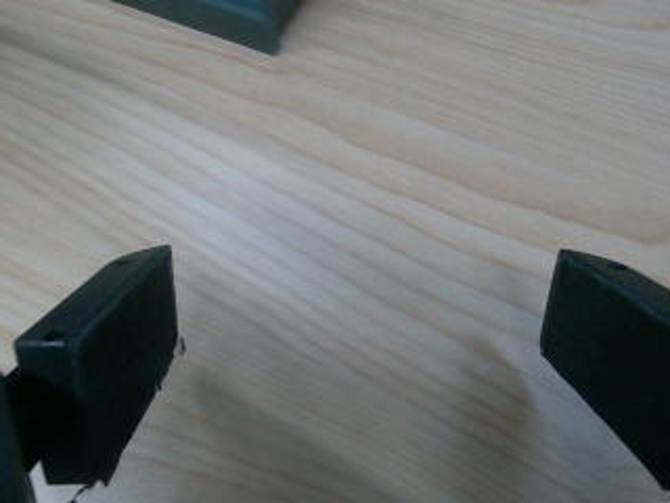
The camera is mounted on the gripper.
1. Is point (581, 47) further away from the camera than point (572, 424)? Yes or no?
yes
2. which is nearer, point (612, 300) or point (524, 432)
Point (612, 300), it seems.
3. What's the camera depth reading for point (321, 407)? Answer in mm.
About 105mm from the camera.
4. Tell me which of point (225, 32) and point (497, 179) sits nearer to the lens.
That would be point (497, 179).
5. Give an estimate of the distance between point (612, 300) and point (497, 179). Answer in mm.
Approximately 69mm.
